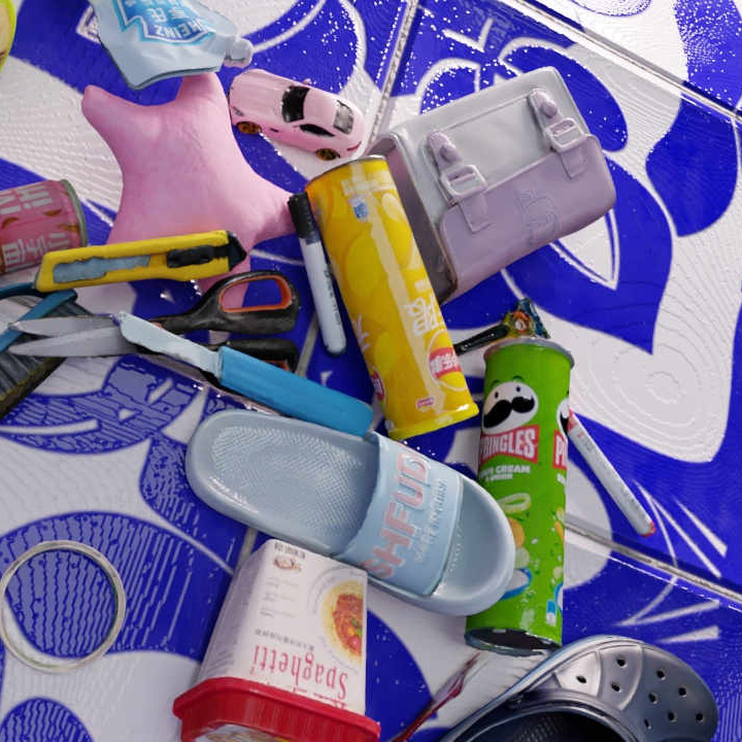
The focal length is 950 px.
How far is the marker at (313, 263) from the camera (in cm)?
73.7
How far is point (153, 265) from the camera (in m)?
0.652
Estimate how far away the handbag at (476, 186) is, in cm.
80.3
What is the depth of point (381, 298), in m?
0.699
